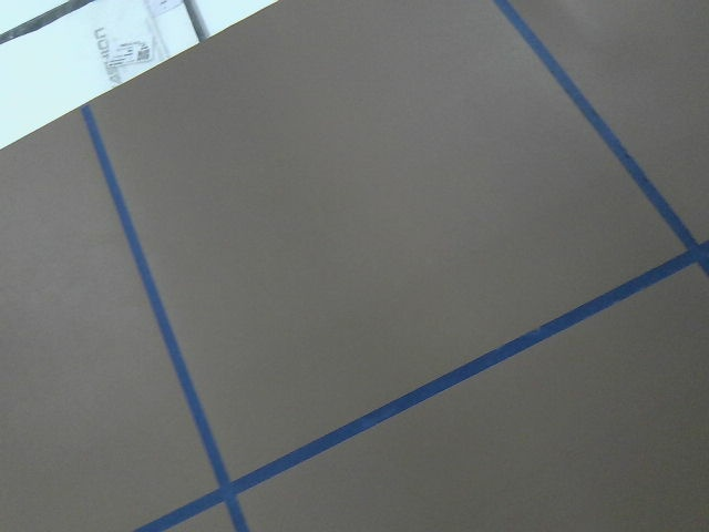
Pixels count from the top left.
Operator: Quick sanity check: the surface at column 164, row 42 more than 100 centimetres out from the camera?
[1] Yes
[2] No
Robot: 2
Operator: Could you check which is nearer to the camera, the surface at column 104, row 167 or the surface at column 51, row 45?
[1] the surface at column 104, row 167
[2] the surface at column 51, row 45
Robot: 1
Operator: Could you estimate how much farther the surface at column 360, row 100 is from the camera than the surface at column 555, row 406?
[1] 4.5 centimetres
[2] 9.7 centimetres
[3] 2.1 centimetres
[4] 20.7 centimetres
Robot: 2
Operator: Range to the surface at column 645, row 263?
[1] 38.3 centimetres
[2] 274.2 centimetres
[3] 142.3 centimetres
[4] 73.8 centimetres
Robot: 1
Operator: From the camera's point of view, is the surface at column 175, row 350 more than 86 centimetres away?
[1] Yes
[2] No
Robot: 2
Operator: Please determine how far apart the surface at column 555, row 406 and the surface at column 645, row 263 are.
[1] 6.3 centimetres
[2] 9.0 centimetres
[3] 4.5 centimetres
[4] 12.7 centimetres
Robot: 4
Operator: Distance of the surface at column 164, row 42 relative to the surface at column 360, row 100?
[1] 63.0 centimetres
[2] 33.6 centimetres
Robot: 2
